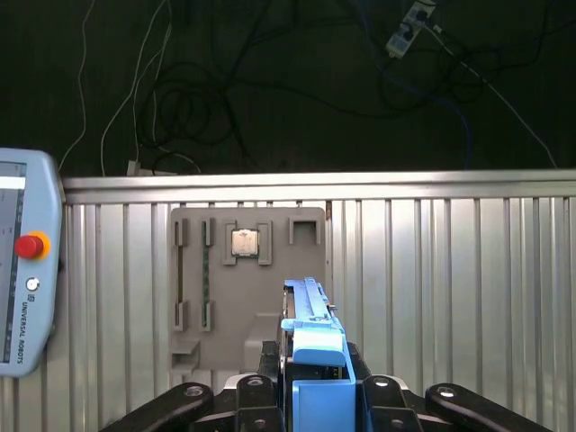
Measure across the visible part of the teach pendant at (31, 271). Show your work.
Real span ≈ 28.7 cm
Edges: (31, 150), (31, 371)
Span in the image = 371 - 150 = 221 px
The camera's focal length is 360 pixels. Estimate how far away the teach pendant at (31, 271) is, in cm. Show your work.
Distance from the camera = focal length × real span / span in the image = 360 × 28.7 / 221 = 46.8 cm
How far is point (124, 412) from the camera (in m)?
0.477
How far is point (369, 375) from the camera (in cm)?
11.8
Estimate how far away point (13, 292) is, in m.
0.457
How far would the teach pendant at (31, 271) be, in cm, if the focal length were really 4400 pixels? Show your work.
Distance from the camera = focal length × real span / span in the image = 4400 × 28.7 / 221 = 571.4 cm
